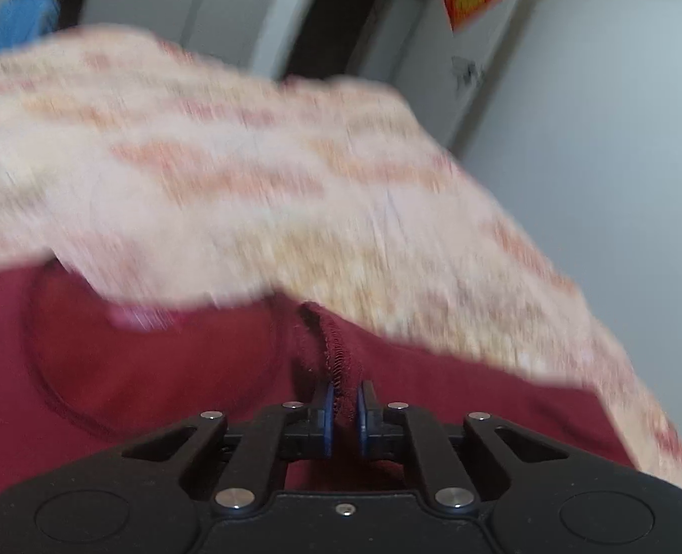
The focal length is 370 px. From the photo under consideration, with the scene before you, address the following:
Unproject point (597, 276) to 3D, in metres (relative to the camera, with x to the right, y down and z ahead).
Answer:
(1.075, -0.020, 1.312)

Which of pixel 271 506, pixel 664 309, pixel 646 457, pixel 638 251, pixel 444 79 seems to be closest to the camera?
pixel 271 506

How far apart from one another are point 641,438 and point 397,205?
1.326 ft

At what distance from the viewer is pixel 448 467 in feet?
0.23

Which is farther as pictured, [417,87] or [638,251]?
[417,87]

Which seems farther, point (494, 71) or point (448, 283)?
point (494, 71)

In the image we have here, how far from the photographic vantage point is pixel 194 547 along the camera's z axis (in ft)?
0.15

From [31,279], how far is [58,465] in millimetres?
122

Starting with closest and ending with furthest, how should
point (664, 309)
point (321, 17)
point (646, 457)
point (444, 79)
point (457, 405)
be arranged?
point (457, 405)
point (646, 457)
point (664, 309)
point (444, 79)
point (321, 17)

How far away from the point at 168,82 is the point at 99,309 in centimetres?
76.9

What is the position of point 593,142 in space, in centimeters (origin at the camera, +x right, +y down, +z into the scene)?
(114.7, -63.8, 135.6)

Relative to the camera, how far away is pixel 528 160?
68.80 inches

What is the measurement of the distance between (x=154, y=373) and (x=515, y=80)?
92.89 inches

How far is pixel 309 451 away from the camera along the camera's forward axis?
0.10 m

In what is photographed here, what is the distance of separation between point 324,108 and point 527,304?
2.435 feet

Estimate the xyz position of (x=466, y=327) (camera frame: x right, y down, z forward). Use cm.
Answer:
(11.2, 4.4, 32.0)

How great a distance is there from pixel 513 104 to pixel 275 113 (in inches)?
68.91

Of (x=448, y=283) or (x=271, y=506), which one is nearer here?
(x=271, y=506)

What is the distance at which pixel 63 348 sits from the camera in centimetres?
16.1

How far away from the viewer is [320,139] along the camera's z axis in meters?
0.62

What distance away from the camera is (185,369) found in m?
0.19

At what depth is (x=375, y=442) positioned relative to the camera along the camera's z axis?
0.10 metres

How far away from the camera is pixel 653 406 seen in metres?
0.32
